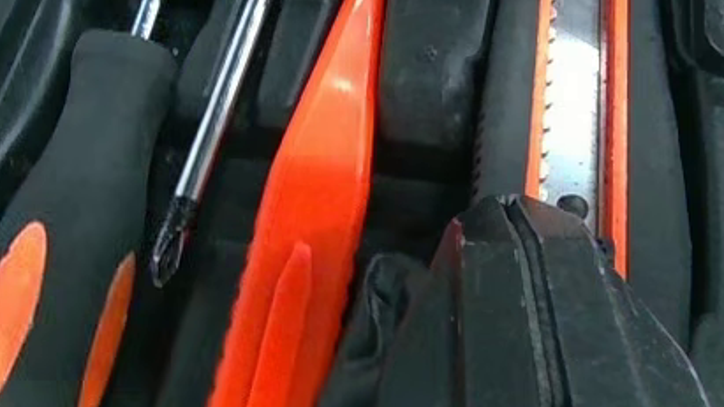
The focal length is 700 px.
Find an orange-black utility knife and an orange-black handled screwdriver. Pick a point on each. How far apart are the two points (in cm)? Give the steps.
Orange-black utility knife: pixel (573, 27), depth ~ 12.6 cm
Orange-black handled screwdriver: pixel (30, 342), depth ~ 10.5 cm
Offset in the image plane ~ 10.1 cm
Depth offset = 12.6 - 10.5 = 2.1 cm
Straight-line distance = sqrt(offset in the image plane**2 + depth offset**2) = sqrt(10.1**2 + 2.1**2) = 10.3 cm
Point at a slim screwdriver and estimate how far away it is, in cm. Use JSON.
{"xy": [233, 96], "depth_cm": 12.6}
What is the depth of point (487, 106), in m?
0.118
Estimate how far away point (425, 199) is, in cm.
12.7
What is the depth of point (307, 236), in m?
0.110
